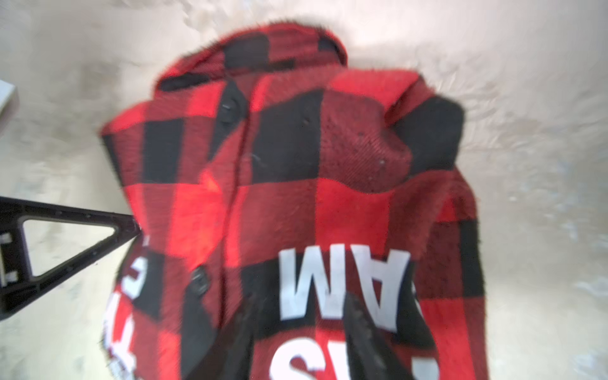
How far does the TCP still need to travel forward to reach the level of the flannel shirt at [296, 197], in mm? 25 millimeters.
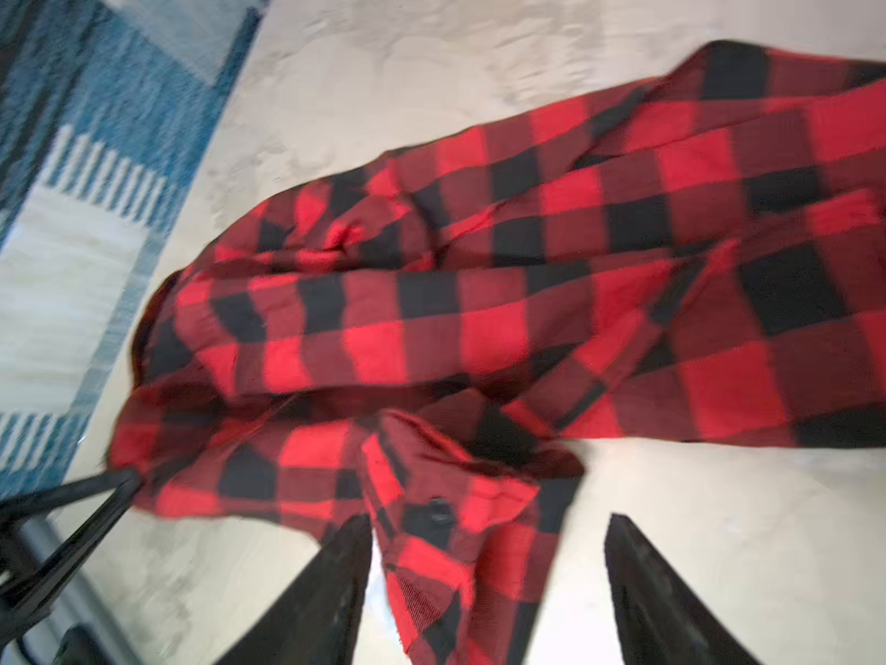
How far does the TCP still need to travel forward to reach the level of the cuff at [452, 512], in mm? 62 millimeters.
